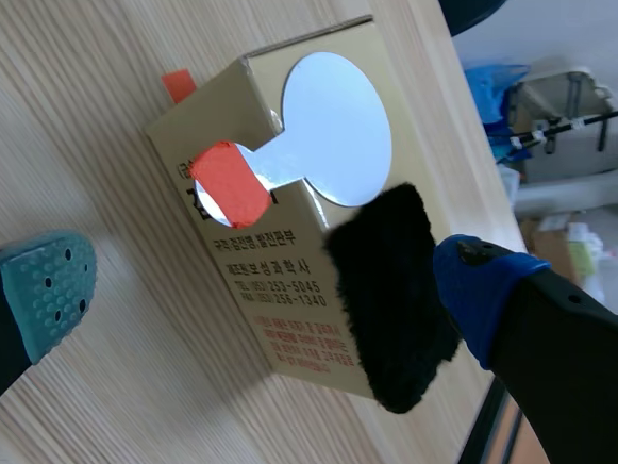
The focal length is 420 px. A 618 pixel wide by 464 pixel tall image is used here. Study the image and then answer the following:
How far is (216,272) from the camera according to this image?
0.848 feet

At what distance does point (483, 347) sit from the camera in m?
0.096

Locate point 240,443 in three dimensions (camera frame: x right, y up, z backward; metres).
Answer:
(-0.043, -0.132, -0.256)

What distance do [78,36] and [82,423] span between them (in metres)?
0.198

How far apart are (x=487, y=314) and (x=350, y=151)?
116mm

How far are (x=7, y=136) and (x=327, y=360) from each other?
0.191 meters

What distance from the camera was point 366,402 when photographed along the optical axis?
33.8 cm

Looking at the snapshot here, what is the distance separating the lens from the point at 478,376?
1.547 ft

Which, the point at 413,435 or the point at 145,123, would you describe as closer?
the point at 145,123

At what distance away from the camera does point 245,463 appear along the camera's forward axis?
257 millimetres

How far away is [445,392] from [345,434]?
5.94 inches

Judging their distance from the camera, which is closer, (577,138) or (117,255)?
(117,255)

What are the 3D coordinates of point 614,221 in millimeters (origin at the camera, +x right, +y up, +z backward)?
(1453, 48, -1977)

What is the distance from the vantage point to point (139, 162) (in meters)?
0.233

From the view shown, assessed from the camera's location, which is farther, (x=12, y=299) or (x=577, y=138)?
(x=577, y=138)

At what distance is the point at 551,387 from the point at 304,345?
0.165 m

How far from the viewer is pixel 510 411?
1.663 ft

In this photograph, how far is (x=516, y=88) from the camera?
185.7 centimetres

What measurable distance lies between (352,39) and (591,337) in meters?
0.178

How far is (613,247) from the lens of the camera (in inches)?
77.83

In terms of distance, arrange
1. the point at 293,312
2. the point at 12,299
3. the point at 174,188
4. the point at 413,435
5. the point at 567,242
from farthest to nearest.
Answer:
the point at 567,242
the point at 413,435
the point at 174,188
the point at 293,312
the point at 12,299

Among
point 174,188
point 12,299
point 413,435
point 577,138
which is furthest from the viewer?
point 577,138

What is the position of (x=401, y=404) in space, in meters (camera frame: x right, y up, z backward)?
(0.044, -0.082, -0.196)
